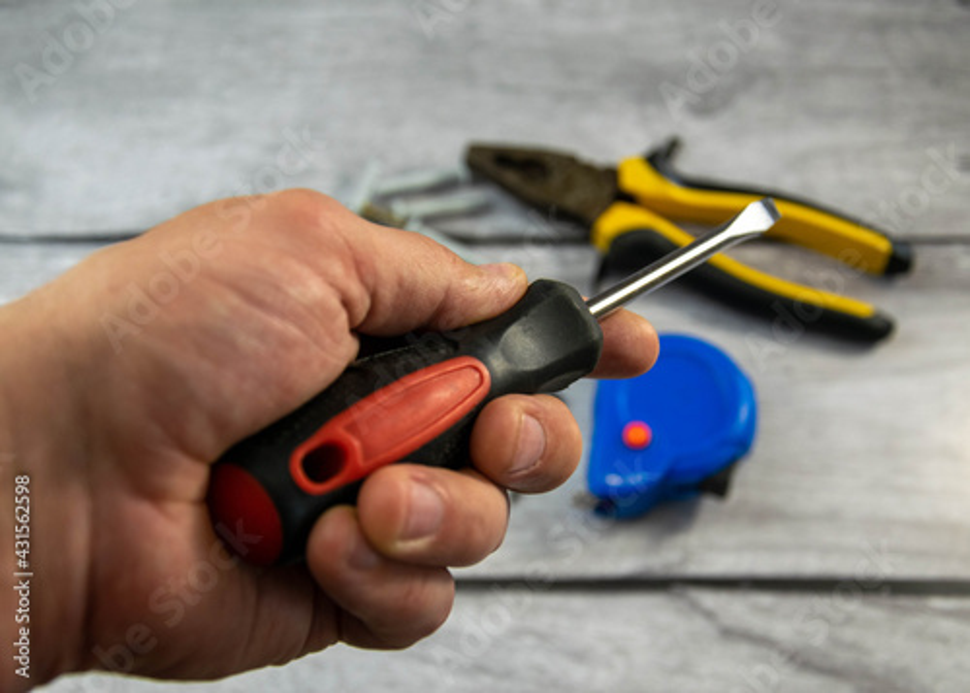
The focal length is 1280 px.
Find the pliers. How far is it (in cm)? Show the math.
Position in the image: (672, 198)
Opposite edges: (470, 152), (889, 319)
Apparent span = √((889 - 470)² + (319 - 152)²) = 451 px
Actual span ≈ 15.7 cm
Distance = focal length × actual span / apparent span = 1280 × 15.7 / 451 = 44.6 cm
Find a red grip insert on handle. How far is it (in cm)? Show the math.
Position in the image: (388, 424)
Opposite edges: (293, 480), (487, 369)
Apparent span = √((487 - 293)² + (480 - 369)²) = 224 px
Actual span ≈ 5.2 cm
Distance = focal length × actual span / apparent span = 1280 × 5.2 / 224 = 29.7 cm
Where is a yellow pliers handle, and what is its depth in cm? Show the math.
Position in the image: (788, 228)
Opposite edges: (617, 173), (908, 259)
Apparent span = √((908 - 617)² + (259 - 173)²) = 303 px
Actual span ≈ 10.6 cm
Distance = focal length × actual span / apparent span = 1280 × 10.6 / 303 = 44.8 cm
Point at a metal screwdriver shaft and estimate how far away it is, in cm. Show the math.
Position in the image: (687, 257)
Opposite edges: (590, 311), (776, 208)
Apparent span = √((776 - 590)² + (311 - 208)²) = 213 px
Actual span ≈ 5.7 cm
Distance = focal length × actual span / apparent span = 1280 × 5.7 / 213 = 34.3 cm
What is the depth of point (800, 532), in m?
0.419
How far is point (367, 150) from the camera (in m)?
0.487
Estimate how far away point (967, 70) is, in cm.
50.2
